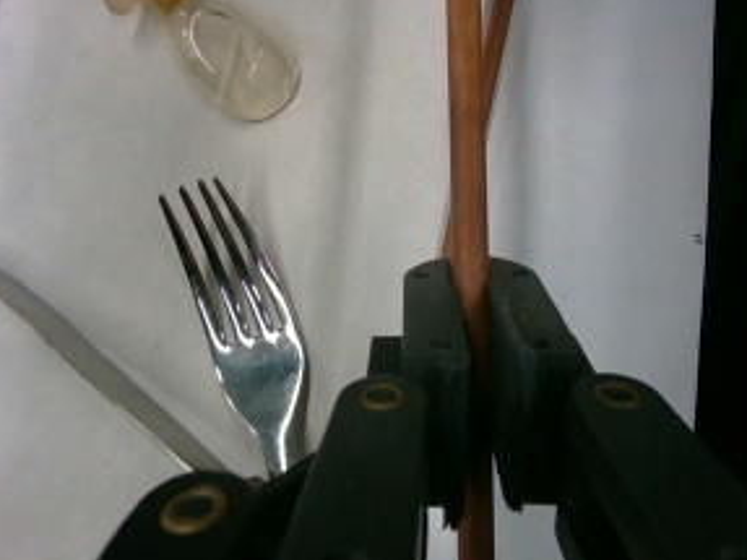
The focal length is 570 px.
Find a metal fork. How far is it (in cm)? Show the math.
Position in the image: (248, 319)
Endpoints: (207, 338), (293, 309)
Size in pixels = sqrt((293 - 207)^2 + (338 - 309)^2) = 91 px
Physical size: about 2.4 cm
Distance = focal length * physical size / size in pixels = 570 * 2.4 / 91 = 15.0 cm
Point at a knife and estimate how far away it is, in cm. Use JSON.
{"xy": [87, 360], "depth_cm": 15.0}
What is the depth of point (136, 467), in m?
0.145
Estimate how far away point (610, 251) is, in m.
0.154
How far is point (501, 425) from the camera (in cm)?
8.2
